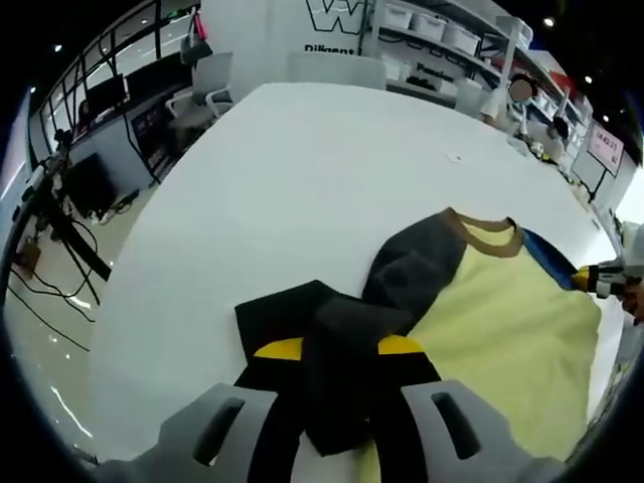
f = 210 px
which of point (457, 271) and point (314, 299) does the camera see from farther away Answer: Point (457, 271).
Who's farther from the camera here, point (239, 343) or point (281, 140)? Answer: Point (281, 140).
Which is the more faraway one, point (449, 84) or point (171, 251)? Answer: Point (449, 84).
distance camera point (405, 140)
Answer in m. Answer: 0.344 m.
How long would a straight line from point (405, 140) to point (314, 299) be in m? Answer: 0.344 m.
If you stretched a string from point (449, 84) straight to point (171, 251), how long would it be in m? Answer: 2.538 m.
